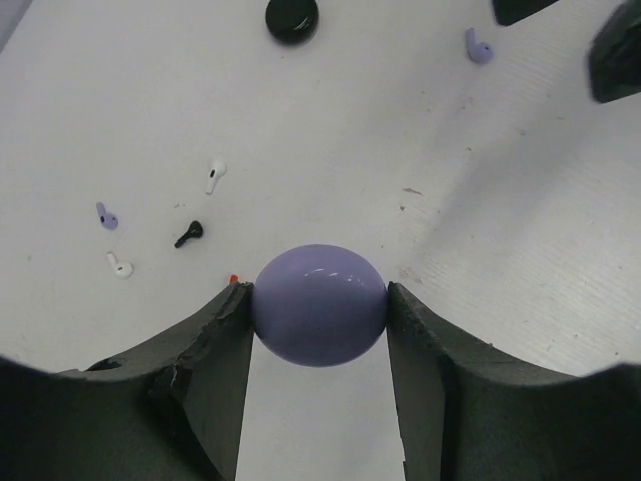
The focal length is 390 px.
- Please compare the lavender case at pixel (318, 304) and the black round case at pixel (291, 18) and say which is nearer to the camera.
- The lavender case is nearer the lens.
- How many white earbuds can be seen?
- Two
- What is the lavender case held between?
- The black gripper fingers
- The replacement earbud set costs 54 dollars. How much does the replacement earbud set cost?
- 54 dollars
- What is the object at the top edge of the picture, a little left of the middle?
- It is a shiny, round black case.
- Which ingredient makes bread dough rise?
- Yeast
